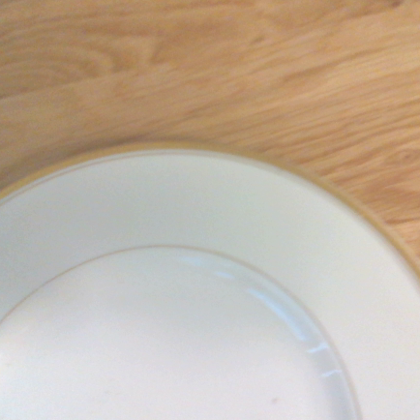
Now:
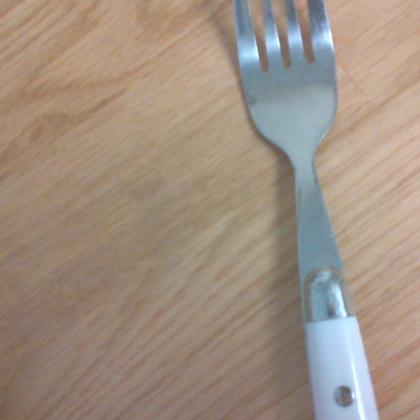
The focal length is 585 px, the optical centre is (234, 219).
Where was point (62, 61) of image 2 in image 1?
out of view
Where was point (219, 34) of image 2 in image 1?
out of view
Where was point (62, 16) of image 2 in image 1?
out of view
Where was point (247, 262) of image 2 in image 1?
out of view
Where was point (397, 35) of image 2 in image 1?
out of view
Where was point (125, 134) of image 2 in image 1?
out of view
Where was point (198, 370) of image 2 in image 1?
out of view
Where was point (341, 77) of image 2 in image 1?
out of view
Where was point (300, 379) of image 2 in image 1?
out of view
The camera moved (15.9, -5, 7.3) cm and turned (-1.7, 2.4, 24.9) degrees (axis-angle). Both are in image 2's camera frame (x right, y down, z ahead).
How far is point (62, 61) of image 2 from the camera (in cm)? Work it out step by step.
Same point in image 1: out of view, so can't triangulate
Estimated depth: about 17.9 cm
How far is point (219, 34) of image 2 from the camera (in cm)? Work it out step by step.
Same point in image 1: out of view, so can't triangulate
Estimated depth: about 17.5 cm
